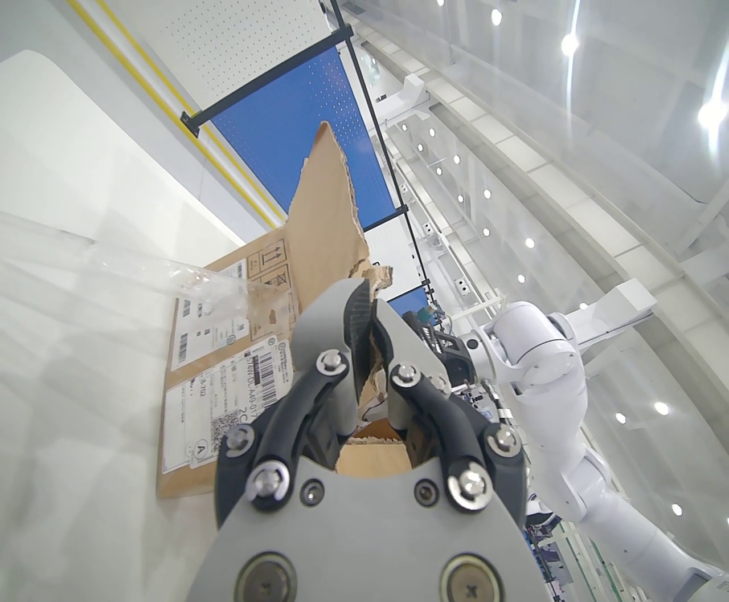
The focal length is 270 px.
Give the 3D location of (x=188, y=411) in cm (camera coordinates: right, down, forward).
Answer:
(-16.7, 10.0, 24.0)

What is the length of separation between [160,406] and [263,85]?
2.136 meters

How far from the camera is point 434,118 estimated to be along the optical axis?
8775 millimetres

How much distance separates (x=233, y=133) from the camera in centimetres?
187.8

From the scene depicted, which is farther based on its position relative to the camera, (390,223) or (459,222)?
(459,222)

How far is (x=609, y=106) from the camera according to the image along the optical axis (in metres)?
5.189

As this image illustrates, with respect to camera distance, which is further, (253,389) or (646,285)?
(646,285)

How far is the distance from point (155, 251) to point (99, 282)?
90mm

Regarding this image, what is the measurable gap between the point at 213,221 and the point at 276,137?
1.887 m

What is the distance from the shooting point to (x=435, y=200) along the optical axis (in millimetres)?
9039

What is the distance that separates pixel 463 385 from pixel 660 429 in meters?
8.791

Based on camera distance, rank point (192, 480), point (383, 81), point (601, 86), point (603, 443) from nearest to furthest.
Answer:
point (192, 480) → point (601, 86) → point (603, 443) → point (383, 81)

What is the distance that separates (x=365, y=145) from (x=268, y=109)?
0.739 meters

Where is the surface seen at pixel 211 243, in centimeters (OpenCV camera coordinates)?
(-26.0, -9.3, 43.3)

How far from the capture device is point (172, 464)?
22.1 cm

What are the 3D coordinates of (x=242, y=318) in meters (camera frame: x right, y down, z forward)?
(-0.127, 0.018, 0.266)

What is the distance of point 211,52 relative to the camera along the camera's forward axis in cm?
149.5

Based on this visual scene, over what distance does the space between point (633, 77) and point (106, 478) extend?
25.884 ft

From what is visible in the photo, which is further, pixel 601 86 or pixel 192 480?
pixel 601 86

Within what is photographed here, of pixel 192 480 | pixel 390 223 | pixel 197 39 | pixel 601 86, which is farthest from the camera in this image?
pixel 601 86

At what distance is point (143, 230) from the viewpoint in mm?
318

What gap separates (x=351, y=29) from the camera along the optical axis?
1.539m

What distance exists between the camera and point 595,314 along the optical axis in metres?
6.222
